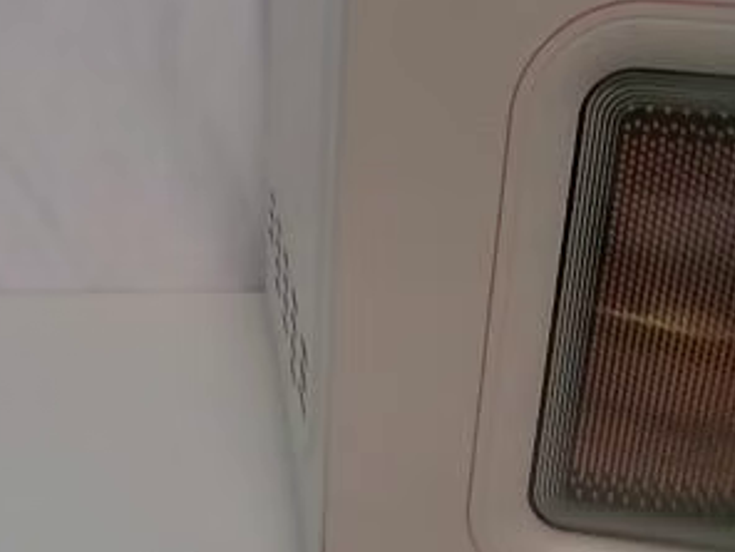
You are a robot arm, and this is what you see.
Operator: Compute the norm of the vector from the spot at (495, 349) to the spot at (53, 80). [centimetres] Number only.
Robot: 34.7
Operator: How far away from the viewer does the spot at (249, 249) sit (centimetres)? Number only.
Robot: 57.2
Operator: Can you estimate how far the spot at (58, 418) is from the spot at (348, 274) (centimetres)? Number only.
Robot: 25.2
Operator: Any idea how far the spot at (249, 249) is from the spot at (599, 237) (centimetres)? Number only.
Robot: 34.8
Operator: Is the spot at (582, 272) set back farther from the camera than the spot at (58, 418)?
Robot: no
